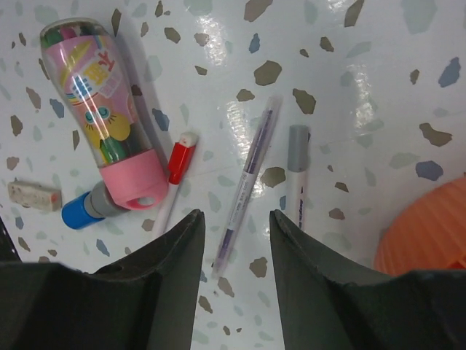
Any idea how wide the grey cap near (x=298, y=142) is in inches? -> 0.5 inches
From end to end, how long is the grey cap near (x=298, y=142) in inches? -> 1.2 inches
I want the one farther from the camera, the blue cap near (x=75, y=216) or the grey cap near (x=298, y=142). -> the blue cap
